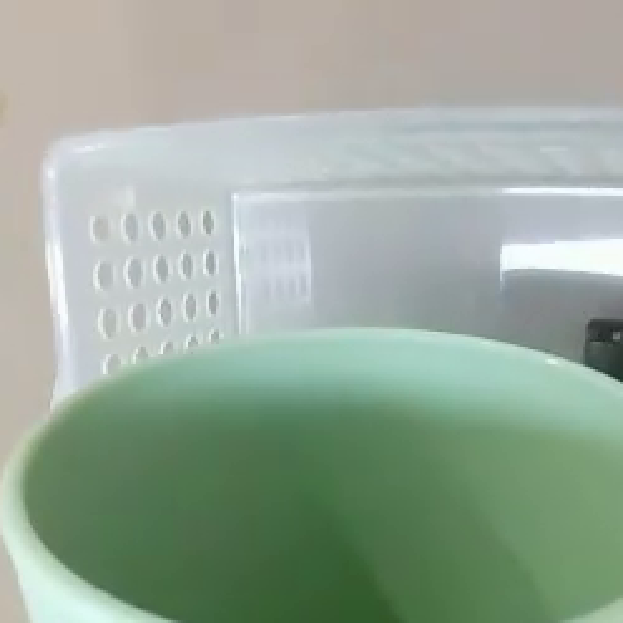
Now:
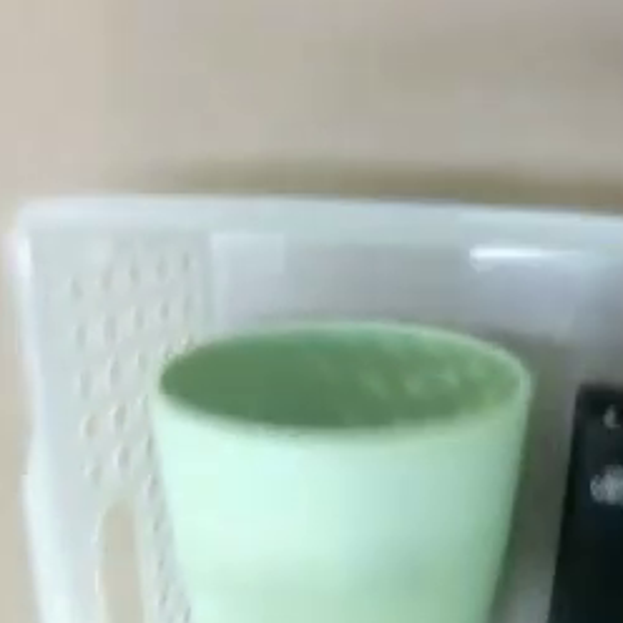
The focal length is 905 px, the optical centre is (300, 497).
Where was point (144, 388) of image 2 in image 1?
[166, 337]
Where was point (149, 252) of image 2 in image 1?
[172, 206]
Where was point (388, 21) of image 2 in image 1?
out of view
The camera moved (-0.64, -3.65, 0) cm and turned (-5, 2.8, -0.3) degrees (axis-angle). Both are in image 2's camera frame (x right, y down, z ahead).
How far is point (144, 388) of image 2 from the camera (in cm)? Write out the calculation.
Match in image 1: (166, 337)
Lens distortion: small
Corrected for the turn = (166, 337) rotated by (5, -2.8, 0.3) degrees = (118, 251)
Shift in y = 251 - 388 = -137 px
Pixels from centre = 251 - 497 = -246 px
Depth = (focal length × move down - pixels from centre × move ahead) / shift = (905 × (-3.65) - (-246) × 0) / (-137) = (-3303.25 - 0) / (-137) = -3303.25 / (-137) = 24.1 cm
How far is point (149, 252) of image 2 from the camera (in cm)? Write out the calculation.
Match in image 1: (172, 206)
Lens distortion: too large to triangulate
Depth by eye ≈ 22.9 cm
